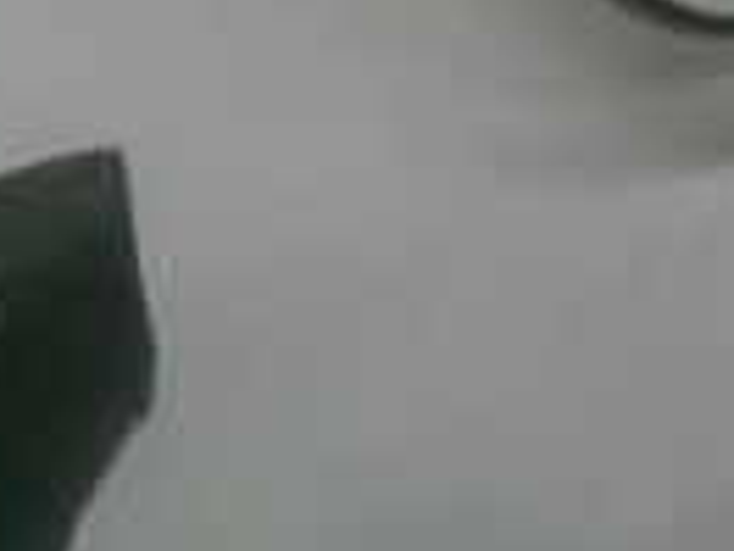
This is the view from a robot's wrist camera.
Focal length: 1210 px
Which of these is closer to the viewer: point (664, 481) or point (169, 102)? Reply in plain English. Of the two, point (664, 481) and point (169, 102), the one nearest the camera is point (664, 481).
Which of these is closer to the viewer: point (175, 403) or point (30, 136)? Reply in plain English. Of the two, point (175, 403) and point (30, 136), the one nearest the camera is point (175, 403).
distance camera point (569, 47)
Reply in plain English. The range from the camera to point (569, 47) is 23.5 cm.
Point (186, 242) — depth? Reply in plain English. The z-distance from the camera to point (186, 242) is 20.9 cm.
the depth at point (525, 158)? Reply in plain English. Point (525, 158) appears at a camera distance of 21.7 cm.
